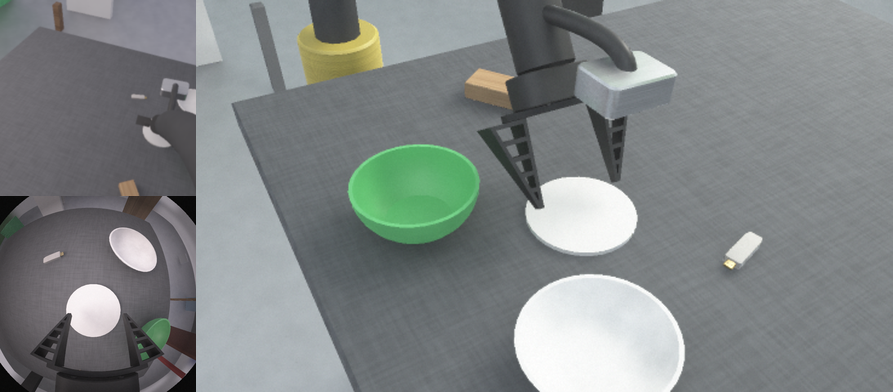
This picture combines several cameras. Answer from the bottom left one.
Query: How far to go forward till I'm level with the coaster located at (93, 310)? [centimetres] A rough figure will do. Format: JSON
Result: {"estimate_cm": 2}
